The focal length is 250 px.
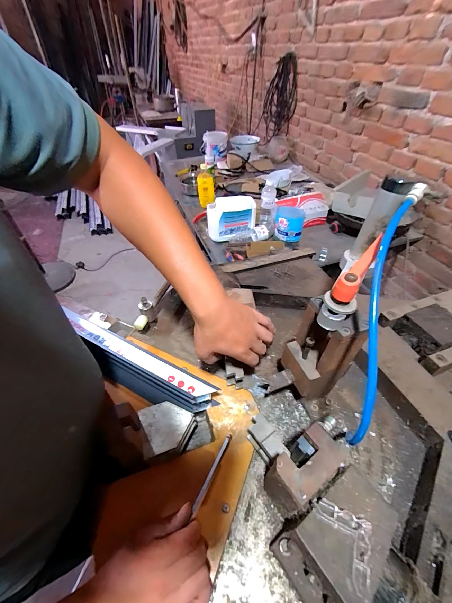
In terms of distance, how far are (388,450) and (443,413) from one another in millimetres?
109

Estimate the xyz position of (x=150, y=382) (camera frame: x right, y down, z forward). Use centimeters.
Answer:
(-14.3, 15.2, 47.0)

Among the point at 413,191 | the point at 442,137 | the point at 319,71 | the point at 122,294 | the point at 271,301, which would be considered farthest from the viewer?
the point at 122,294

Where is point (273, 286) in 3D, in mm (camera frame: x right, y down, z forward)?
(120, -38, 634)

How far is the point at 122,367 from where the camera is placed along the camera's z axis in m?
0.494

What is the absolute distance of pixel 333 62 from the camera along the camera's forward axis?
1465mm

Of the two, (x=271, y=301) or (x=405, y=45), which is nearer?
(x=271, y=301)

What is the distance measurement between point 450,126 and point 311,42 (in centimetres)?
127.1

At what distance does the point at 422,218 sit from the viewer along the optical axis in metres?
1.116

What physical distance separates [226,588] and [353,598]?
0.154 m

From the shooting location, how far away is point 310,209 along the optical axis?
1.203 metres

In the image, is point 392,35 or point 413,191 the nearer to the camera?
point 413,191

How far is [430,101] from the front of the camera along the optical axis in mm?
1007

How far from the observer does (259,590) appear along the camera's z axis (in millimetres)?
305

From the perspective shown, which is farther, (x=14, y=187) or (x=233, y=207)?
(x=233, y=207)

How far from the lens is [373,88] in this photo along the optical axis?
118.8cm

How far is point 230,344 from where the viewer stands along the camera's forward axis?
0.365 meters

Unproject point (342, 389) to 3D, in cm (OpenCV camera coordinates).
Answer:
(22.8, 17.2, 48.9)

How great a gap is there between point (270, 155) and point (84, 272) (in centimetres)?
205.1

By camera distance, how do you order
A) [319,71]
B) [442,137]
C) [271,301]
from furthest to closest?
1. [319,71]
2. [442,137]
3. [271,301]

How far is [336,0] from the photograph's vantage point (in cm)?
130.8

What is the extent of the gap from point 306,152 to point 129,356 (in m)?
2.027

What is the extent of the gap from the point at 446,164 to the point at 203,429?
135.7cm
